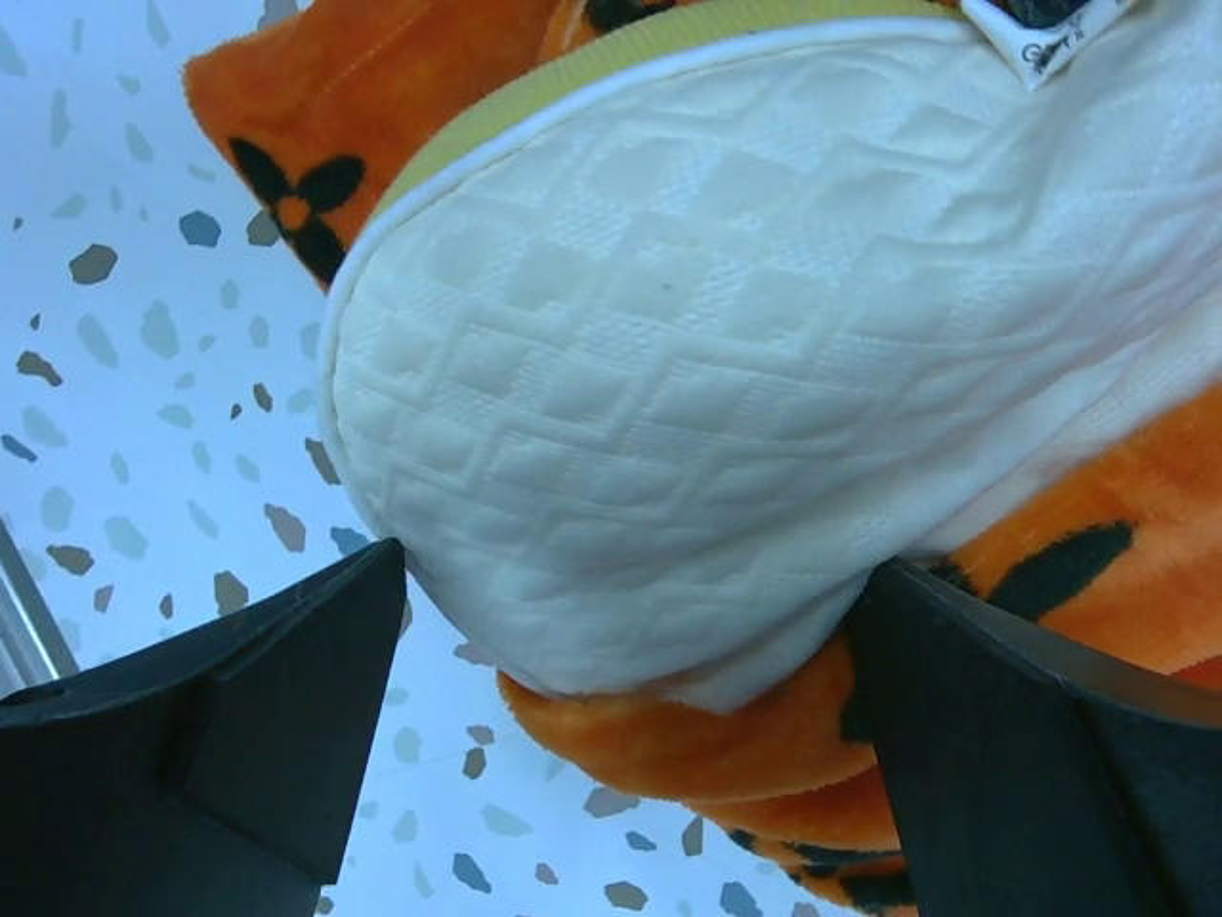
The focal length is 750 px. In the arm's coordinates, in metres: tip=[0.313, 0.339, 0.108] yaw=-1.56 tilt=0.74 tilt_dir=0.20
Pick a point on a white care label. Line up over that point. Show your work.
White care label: pixel (1037, 52)
Spot straight below the gripper: (619, 560)
Error right in the picture ≈ 0.061 m
Error up in the picture ≈ 0.078 m
Picture right, in the arm's axes = (cos(yaw), sin(yaw)) = (cos(-1.56), sin(-1.56)) = (0.011, -1.000)
Picture up, in the arm's axes = (-sin(yaw), cos(yaw)) = (1.000, 0.011)
Move = error right × picture right + error up × picture up = 0.061 × (0.011, -1.000) + 0.078 × (1.000, 0.011) = (0.079, -0.060) m
New position = tip + move = (0.313, 0.339) + (0.079, -0.060) = (0.392, 0.279) m
Length of the move = √(0.079² + (-0.060)²) = 0.099 m
Lined up already (within 0.02 m)? 0.099 ≥ 0.02, so no
